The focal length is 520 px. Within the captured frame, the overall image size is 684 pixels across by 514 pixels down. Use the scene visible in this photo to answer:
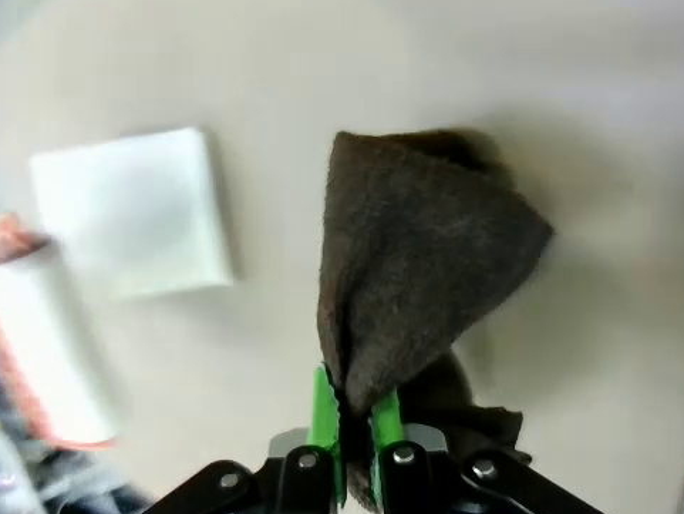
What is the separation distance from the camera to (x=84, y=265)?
1.130 ft

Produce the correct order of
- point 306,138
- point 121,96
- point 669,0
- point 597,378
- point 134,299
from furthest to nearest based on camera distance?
1. point 134,299
2. point 121,96
3. point 306,138
4. point 597,378
5. point 669,0

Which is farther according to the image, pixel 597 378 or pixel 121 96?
pixel 121 96

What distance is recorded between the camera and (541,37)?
0.200 metres

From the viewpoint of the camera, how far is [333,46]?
0.858ft

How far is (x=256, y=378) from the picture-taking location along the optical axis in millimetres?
384

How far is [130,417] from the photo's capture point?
1.839ft

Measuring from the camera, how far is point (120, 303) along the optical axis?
1.590 feet

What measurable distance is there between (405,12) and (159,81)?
0.670ft

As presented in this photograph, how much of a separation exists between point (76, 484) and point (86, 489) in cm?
7.0

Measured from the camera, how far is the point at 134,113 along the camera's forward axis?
38.3 cm

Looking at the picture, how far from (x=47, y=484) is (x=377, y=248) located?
228.9 centimetres

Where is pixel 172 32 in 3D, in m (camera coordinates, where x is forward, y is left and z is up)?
(0.330, 0.119, 0.158)

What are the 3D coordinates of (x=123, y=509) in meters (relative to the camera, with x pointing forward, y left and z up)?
(2.056, 1.003, -1.166)

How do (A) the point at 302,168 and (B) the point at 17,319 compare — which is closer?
(B) the point at 17,319

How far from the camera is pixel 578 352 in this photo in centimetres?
23.2

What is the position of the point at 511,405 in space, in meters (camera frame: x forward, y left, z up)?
(0.262, -0.091, -0.080)

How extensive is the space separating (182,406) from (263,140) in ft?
0.944

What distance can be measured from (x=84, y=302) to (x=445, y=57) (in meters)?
0.485

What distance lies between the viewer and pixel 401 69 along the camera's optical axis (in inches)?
9.61

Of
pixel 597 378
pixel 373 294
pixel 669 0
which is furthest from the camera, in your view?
pixel 597 378

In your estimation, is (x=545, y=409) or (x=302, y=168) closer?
(x=545, y=409)

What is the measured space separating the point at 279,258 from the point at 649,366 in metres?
0.226
